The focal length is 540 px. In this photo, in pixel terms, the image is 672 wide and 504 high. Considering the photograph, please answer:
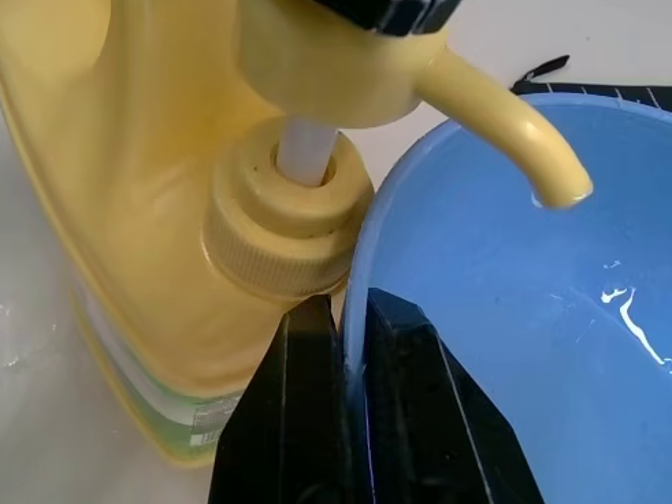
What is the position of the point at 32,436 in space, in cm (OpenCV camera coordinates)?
(-12.4, 7.5, 21.4)

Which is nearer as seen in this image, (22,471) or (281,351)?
(281,351)

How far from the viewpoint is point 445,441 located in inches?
2.49

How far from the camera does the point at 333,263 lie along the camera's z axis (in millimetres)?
100

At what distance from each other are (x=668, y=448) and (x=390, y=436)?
112 millimetres

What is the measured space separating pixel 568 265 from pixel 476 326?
0.031 m

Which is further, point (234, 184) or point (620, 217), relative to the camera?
point (620, 217)

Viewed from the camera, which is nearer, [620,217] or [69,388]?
[620,217]

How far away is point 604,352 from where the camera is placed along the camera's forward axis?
0.148 m

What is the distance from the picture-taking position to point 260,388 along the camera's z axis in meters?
0.068

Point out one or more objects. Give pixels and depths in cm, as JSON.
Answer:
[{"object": "pump spout", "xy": [535, 156], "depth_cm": 6.9}]

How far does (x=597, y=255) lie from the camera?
145 mm

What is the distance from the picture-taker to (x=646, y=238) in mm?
142

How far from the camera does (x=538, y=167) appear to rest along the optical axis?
0.069m

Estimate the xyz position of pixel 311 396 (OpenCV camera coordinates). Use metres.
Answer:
(-0.003, 0.018, 0.066)

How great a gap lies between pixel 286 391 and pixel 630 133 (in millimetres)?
104

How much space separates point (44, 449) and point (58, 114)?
0.153 meters

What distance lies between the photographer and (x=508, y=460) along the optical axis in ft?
0.205
